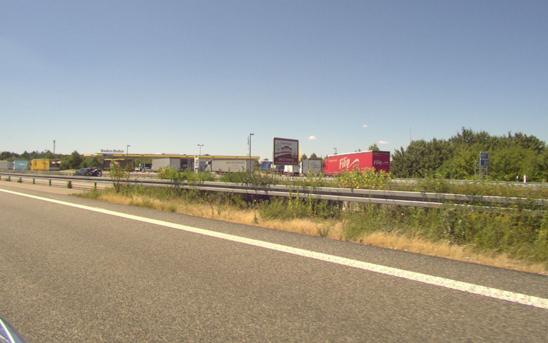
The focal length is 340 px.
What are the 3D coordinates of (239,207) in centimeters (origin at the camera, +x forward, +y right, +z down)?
(1066, -107, 108)

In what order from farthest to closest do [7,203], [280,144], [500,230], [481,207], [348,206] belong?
[280,144] → [7,203] → [348,206] → [481,207] → [500,230]

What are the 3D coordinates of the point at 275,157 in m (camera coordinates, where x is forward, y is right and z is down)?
(35.31, 0.18, -1.46)

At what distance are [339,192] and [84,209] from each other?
8.59 m

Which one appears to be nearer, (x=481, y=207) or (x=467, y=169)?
(x=481, y=207)

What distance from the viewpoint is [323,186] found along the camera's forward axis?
892cm

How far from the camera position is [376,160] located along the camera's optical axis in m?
42.6

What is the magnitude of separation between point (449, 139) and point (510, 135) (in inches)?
313

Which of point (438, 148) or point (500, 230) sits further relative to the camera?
point (438, 148)

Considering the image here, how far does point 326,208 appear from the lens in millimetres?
8746

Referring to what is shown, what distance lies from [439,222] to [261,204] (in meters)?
5.39

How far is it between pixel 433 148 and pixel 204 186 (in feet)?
140

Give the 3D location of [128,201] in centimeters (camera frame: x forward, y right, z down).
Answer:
(1263, -538, 109)

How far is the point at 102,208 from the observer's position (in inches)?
450

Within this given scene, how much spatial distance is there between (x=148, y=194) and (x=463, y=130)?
47045mm

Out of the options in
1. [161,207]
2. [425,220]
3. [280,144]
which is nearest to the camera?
[425,220]

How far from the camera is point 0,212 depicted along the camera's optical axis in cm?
1087

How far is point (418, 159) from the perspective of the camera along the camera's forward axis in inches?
1900

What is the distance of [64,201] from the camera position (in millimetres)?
13910

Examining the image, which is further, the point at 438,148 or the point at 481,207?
the point at 438,148

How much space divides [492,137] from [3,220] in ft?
173

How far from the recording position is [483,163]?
130ft

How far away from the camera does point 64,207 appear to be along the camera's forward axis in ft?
38.9
